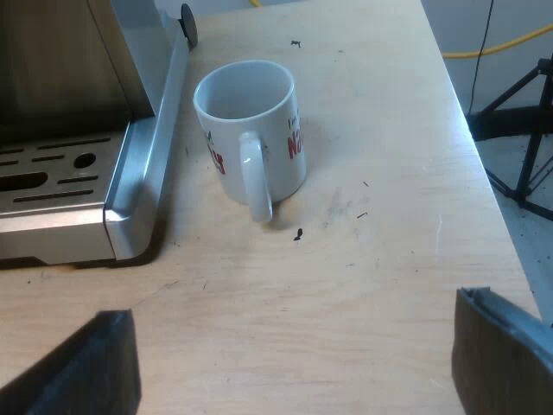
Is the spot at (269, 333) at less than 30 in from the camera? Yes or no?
Yes.
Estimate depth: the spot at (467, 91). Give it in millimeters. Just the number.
1230
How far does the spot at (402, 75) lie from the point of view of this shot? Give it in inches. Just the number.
22.1
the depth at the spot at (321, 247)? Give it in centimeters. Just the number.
42.3
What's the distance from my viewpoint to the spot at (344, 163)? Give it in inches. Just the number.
19.1
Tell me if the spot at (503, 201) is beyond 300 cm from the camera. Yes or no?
No.
